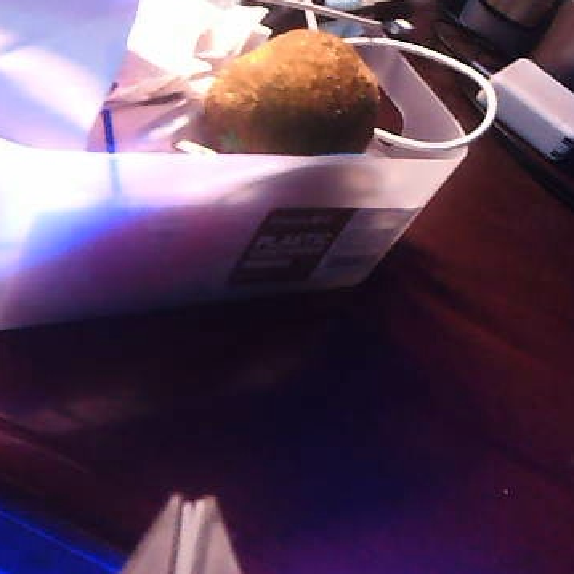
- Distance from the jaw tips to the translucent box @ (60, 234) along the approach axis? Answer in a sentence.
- The forward distance from the fingertips along the gripper's axis to the translucent box @ (60, 234) is 13 cm.
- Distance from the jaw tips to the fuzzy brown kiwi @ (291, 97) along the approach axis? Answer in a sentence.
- The forward distance from the fingertips along the gripper's axis to the fuzzy brown kiwi @ (291, 97) is 18 cm.
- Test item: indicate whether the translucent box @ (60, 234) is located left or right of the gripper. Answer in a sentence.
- Relative to the end effector, the translucent box @ (60, 234) falls on the left.
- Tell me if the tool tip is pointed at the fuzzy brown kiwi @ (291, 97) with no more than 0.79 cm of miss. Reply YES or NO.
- NO
